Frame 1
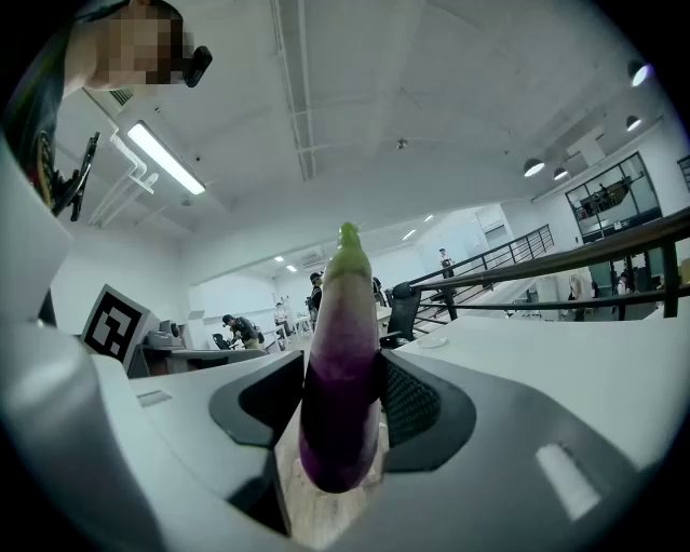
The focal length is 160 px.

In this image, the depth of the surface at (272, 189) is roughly 2.65 m.
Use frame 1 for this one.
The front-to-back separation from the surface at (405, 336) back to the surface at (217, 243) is 0.98 m.
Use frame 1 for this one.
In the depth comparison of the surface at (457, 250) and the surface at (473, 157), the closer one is the surface at (473, 157).
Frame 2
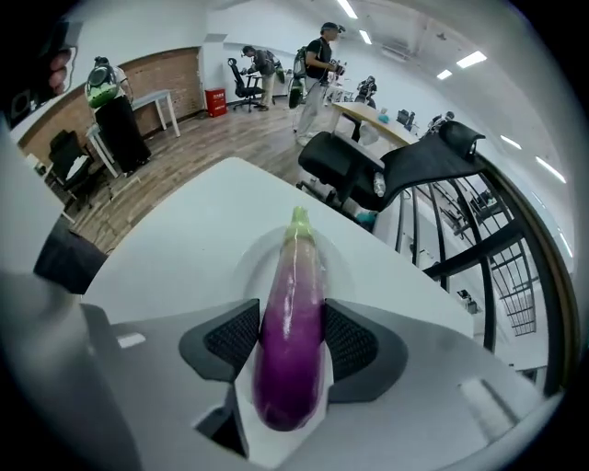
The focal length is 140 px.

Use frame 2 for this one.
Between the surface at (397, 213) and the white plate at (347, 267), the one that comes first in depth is the white plate at (347, 267).
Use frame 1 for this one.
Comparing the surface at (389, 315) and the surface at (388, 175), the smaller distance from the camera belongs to the surface at (389, 315).
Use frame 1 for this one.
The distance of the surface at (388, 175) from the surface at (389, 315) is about 2.59 m.
